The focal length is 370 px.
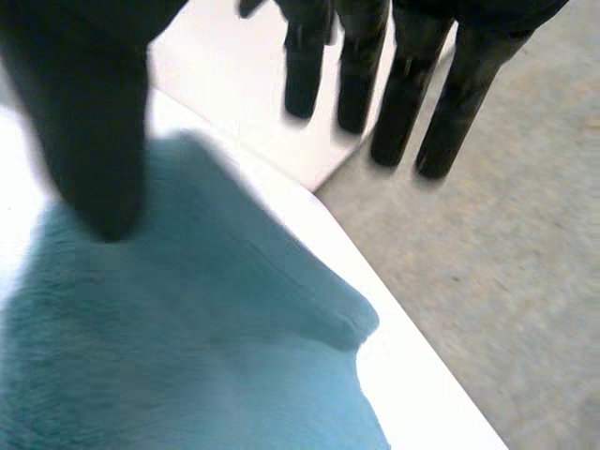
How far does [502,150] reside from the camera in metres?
0.627

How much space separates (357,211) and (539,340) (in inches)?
15.28

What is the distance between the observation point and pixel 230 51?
575 millimetres

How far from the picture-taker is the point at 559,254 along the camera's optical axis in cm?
52.5

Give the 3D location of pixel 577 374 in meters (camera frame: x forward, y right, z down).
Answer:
(0.468, 0.359, 0.195)

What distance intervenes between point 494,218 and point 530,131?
0.160 metres

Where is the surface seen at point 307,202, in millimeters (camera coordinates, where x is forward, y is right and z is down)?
(751, 23, -40)

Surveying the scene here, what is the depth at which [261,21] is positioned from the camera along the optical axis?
0.567m

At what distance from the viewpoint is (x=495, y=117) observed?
2.148ft

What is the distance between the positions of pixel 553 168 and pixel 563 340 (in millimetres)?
258

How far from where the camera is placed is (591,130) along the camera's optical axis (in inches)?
21.77

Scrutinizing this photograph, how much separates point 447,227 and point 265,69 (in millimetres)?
412

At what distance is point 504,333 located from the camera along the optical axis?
1.748 feet

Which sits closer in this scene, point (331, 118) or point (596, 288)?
point (596, 288)

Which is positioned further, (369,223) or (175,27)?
(369,223)

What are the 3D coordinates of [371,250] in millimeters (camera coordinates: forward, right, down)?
(720, 146, 56)

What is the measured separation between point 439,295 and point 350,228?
0.231 m

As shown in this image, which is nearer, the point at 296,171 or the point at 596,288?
the point at 596,288

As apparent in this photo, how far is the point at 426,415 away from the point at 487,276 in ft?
0.880

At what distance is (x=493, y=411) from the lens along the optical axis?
1.668 ft

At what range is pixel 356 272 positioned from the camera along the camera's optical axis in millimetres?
612
